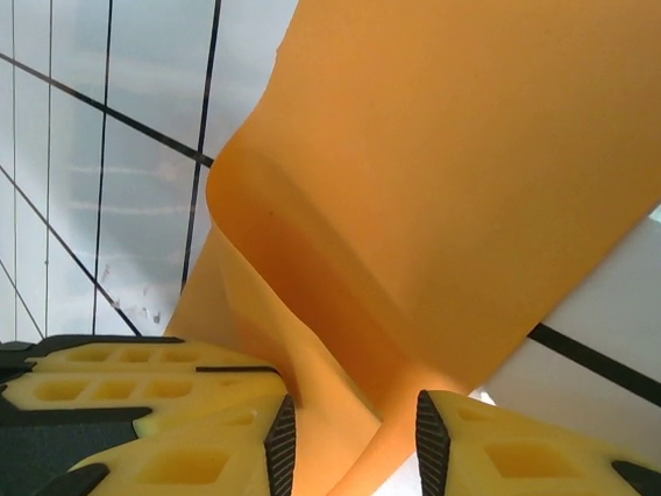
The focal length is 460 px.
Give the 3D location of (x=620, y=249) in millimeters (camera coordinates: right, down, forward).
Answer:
(51, 0, 78)

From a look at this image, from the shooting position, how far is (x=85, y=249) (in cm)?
28.3

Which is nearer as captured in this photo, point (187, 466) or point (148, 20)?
point (187, 466)

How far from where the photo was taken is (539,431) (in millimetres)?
70

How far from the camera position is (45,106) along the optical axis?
1.044 feet

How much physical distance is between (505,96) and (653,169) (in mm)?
30

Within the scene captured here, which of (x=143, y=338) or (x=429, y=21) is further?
(x=143, y=338)

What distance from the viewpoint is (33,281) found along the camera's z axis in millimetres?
387

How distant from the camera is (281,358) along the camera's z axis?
0.430 feet

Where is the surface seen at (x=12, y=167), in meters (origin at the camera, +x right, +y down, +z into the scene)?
(-0.278, -0.071, 0.408)

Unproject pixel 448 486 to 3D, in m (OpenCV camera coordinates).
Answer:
(0.019, 0.039, 0.074)

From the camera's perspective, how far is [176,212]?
0.19m

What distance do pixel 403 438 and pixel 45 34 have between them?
1.103ft

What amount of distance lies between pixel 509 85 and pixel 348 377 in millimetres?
77

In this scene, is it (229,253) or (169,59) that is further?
(169,59)

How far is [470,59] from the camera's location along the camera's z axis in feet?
0.31

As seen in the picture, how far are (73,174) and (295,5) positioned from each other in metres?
0.22

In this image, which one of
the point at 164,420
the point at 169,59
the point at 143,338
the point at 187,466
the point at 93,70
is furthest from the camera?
the point at 93,70

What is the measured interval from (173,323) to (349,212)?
116 millimetres

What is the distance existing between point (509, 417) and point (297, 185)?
87 millimetres

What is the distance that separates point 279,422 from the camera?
86 millimetres

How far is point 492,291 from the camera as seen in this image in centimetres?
9.6

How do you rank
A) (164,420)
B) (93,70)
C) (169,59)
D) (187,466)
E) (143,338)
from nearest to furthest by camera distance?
1. (187,466)
2. (164,420)
3. (143,338)
4. (169,59)
5. (93,70)
